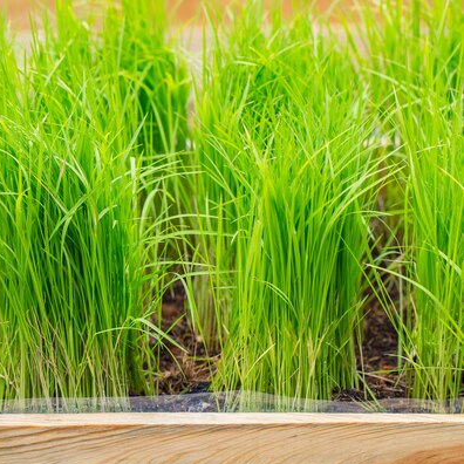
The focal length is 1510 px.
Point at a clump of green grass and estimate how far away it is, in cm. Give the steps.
Position in the image: (285, 207)
Endpoints: (278, 18), (292, 401)
Size in pixels = √((292 - 278)² + (401 - 18)²) = 383 px
Actual size ≈ 38.0 cm
Depth = focal length · actual size / size in pixels = 1510 · 38.0 / 383 = 149.8 cm
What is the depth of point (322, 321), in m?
1.495
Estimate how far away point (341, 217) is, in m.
1.476
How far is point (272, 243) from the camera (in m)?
1.444
